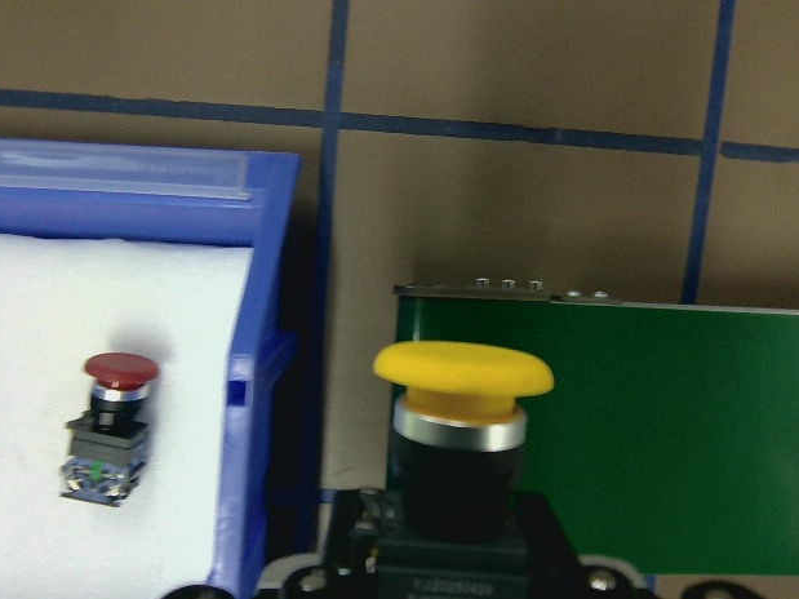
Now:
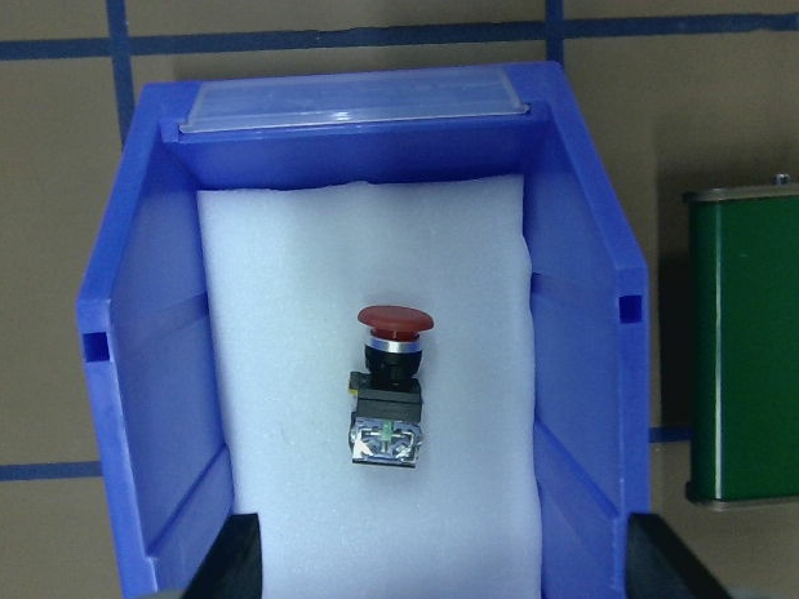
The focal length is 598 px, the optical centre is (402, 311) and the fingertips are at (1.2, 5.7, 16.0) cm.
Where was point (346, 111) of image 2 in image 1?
[98, 180]
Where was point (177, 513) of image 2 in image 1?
out of view
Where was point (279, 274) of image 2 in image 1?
[30, 313]
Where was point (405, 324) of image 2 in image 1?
[124, 375]
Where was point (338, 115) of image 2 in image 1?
[91, 182]
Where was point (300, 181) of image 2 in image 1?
[62, 232]
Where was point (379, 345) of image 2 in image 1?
[98, 393]
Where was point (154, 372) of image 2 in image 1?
out of view
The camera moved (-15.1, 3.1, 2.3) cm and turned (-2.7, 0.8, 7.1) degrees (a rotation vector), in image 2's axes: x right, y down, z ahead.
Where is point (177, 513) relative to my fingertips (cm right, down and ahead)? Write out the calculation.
Match in image 1: out of view, so can't triangulate
Estimated depth ≈ 25.7 cm
Right of the camera = (x - centre x) * depth / focal length = (177 - 402) * 25.7 / 598 = -9.7 cm
Down from the camera = (y - centre y) * depth / focal length = (513 - 311) * 25.7 / 598 = 8.7 cm
From the fingertips = (right, down, depth) - fingertips = (-9.7, 8.7, 25.7) - (1.2, 5.7, 16.0) = (-10.9, 3.0, 9.7) cm
Between the fingers? no
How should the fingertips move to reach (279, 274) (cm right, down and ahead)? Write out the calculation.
Match in image 1: (30, 313)
Lens distortion: small
With the camera's turn undone = (30, 313) rotated by (2.7, -0.8, -7.1) degrees = (20, 332)
Parallax in x = 20 - 279 = -259 px
Pixels from centre = 20 - 402 = -382 px
Depth = (focal length * move right - pixels from centre * move ahead) / parallax = (598 * (-15.1) - (-382) * 2.3) / (-259) = (-9029.8 - (-878.6)) / (-259) = -8151.2 / (-259) = 31.5 cm
Right of the camera = (x - centre x) * depth / focal length = (279 - 402) * 31.5 / 598 = -6.5 cm
Down from the camera = (y - centre y) * depth / focal length = (274 - 311) * 31.5 / 598 = -1.9 cm
From the fingertips = (right, down, depth) - fingertips = (-6.5, -1.9, 31.5) - (1.2, 5.7, 16.0) = (-7.7, -7.6, 15.5) cm
Between the fingers? no
